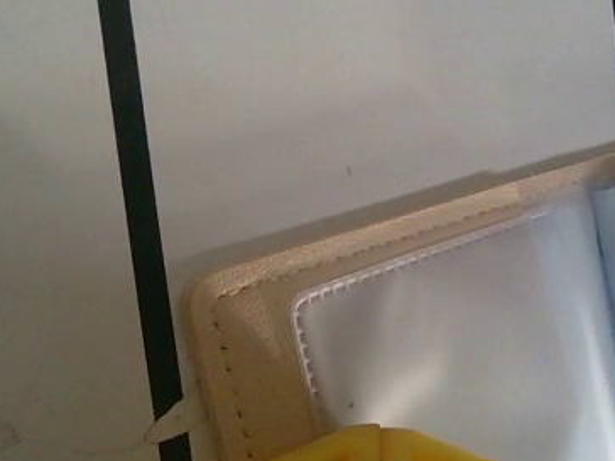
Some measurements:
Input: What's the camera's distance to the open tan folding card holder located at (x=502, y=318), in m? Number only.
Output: 0.112
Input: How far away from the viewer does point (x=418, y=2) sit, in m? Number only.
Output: 0.106
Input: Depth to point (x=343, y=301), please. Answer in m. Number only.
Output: 0.098
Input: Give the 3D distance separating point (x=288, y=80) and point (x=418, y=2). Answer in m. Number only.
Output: 0.028
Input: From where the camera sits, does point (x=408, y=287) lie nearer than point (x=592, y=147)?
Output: yes
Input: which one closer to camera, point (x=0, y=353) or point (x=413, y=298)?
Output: point (x=0, y=353)
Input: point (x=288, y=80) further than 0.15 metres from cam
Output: no
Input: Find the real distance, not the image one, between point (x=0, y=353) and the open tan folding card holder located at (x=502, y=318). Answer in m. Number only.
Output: 0.076
